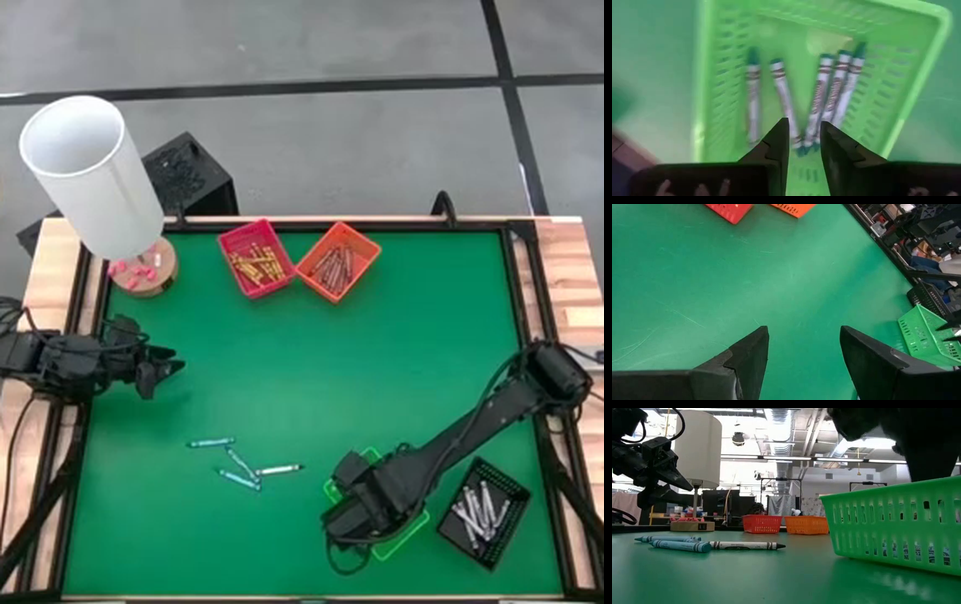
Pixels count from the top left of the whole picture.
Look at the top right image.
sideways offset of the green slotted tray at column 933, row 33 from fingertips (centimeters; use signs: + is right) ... 6
